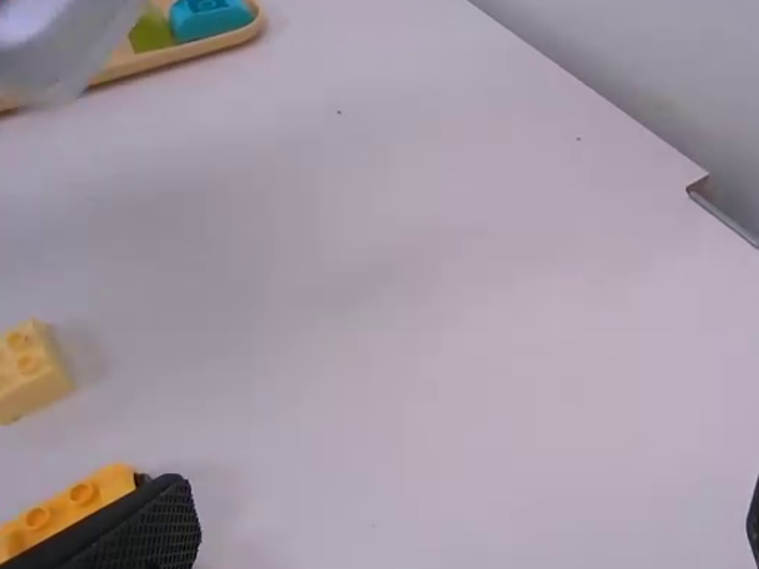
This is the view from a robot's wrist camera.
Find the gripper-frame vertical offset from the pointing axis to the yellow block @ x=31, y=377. Down 7.6 cm
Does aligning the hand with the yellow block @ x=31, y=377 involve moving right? No
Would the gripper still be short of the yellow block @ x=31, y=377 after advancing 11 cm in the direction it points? Yes
